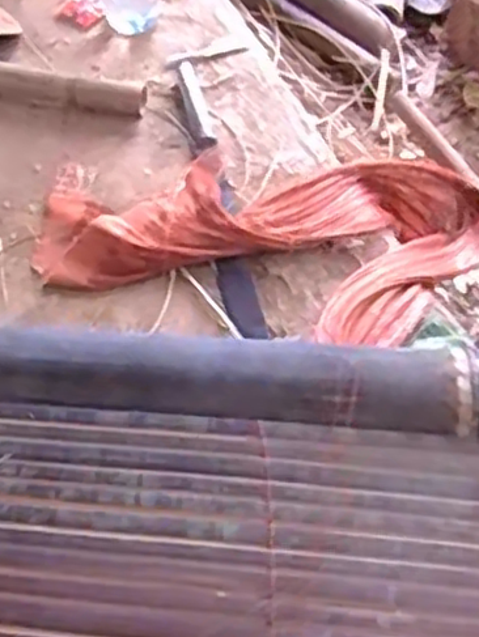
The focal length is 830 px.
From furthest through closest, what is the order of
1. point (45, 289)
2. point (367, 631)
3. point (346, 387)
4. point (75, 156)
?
point (75, 156)
point (45, 289)
point (346, 387)
point (367, 631)

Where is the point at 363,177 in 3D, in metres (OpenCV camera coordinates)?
(0.172, -0.198, 1.161)

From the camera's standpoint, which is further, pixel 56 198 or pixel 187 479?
pixel 56 198

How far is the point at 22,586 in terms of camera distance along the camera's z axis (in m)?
0.459

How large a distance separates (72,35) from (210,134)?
11.21 inches

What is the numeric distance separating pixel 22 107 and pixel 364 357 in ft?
2.569

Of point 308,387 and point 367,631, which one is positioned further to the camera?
point 308,387

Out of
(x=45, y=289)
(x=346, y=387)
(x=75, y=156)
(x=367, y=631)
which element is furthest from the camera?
(x=75, y=156)

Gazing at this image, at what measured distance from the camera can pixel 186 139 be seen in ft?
3.635

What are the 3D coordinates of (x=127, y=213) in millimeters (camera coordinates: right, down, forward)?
(-144, -135, 1062)

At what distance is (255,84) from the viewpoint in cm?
116.2

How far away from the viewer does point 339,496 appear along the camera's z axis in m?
0.491

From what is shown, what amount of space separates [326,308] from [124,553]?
0.549m

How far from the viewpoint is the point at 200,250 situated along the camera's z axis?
99.0 centimetres

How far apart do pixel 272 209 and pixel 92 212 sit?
230 millimetres

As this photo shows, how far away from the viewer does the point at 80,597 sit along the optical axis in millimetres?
456

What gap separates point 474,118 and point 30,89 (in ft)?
2.542

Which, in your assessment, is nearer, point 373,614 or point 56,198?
point 373,614

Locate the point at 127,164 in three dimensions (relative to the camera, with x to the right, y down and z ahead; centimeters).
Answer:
(-14.9, -20.5, 109.6)

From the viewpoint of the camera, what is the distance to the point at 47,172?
1082 millimetres

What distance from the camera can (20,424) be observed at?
51.0 centimetres

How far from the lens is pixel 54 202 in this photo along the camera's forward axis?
3.473ft

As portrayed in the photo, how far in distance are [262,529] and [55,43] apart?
93.1 centimetres
